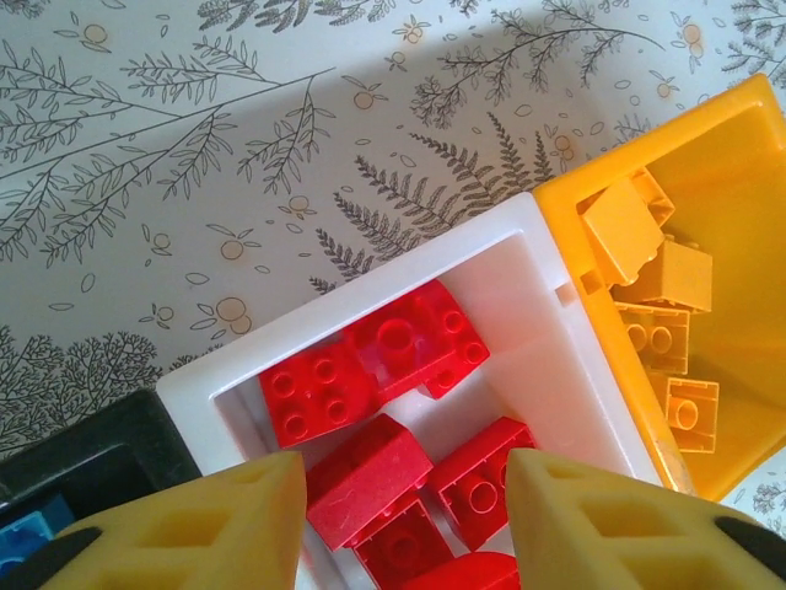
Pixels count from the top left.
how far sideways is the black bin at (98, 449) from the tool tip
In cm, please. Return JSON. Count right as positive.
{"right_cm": -7.2}
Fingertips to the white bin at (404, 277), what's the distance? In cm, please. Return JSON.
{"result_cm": 5.8}
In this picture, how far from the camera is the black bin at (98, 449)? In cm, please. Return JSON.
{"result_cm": 11.1}
